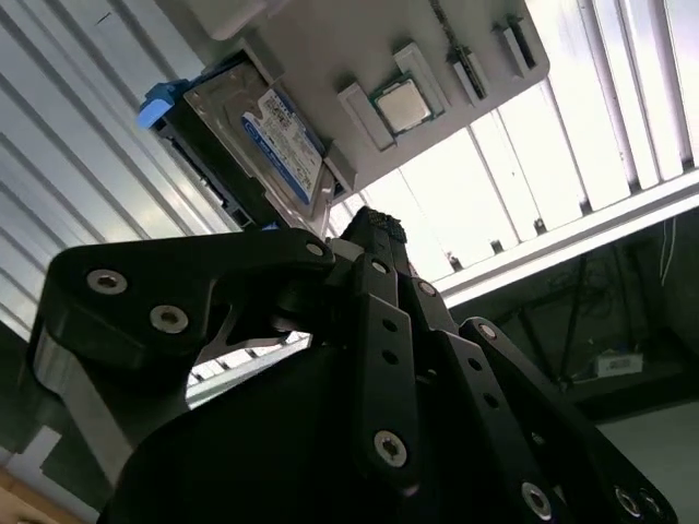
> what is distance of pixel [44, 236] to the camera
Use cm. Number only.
41.0
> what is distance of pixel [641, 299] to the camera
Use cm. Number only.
136.4
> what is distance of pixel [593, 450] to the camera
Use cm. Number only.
8.6
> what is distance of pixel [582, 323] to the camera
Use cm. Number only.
142.3
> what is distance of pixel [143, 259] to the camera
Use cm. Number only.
8.2
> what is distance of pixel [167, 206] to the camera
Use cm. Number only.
38.7
